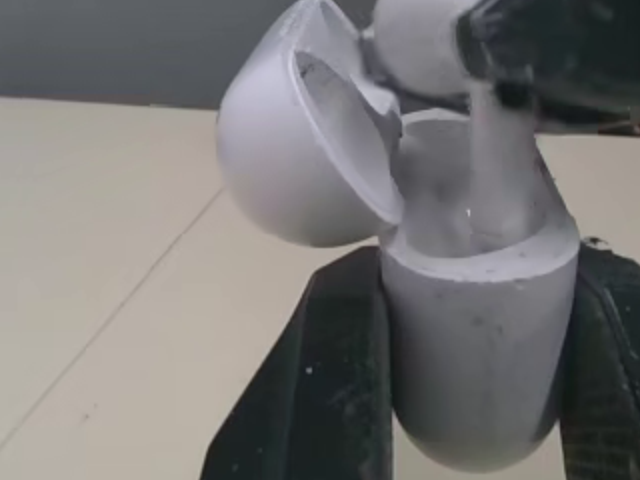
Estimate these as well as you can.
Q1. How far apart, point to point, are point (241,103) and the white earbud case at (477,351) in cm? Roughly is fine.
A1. ~3 centimetres.

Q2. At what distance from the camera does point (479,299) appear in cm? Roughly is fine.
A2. ~7 centimetres.

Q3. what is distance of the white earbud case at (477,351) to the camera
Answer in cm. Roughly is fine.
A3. ~8 centimetres.

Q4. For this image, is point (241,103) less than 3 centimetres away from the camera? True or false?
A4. False.

